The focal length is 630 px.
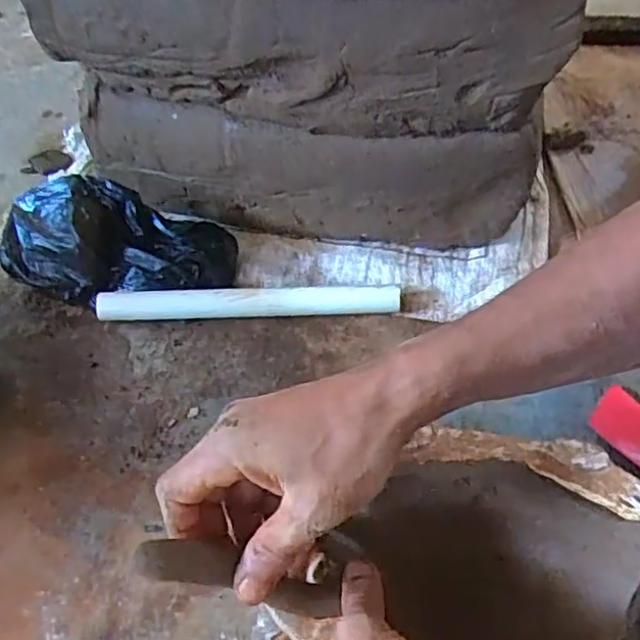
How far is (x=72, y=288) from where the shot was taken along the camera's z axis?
0.57 m

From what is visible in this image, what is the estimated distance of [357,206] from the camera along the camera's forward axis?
1.870 feet

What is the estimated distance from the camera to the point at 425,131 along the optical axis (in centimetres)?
50.3

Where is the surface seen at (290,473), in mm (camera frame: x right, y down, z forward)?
(-15, 75, 301)

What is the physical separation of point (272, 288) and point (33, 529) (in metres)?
0.28

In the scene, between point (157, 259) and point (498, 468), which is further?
point (157, 259)

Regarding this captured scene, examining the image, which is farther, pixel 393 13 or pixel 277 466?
pixel 393 13

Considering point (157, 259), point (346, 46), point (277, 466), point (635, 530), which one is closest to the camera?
point (277, 466)

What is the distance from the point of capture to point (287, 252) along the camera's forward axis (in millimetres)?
618

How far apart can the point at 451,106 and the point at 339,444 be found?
29.8 centimetres

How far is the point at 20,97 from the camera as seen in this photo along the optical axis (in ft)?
2.65

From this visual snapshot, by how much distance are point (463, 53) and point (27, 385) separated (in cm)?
42.9

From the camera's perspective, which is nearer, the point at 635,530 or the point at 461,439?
the point at 635,530

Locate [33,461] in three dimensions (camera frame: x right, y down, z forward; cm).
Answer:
(-22.4, 11.1, 47.4)

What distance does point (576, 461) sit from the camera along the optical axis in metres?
0.39

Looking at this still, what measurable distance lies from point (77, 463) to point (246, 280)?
0.740 ft

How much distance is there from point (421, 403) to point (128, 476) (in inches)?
10.60

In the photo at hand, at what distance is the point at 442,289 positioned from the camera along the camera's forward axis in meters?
0.59

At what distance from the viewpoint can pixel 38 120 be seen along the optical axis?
30.87 inches

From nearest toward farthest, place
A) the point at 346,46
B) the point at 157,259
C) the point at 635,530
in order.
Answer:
the point at 635,530
the point at 346,46
the point at 157,259

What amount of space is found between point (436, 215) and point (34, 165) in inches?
17.88

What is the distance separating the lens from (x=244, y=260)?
0.60 m

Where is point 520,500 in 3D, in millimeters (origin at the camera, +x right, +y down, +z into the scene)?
(126, 114, 397)
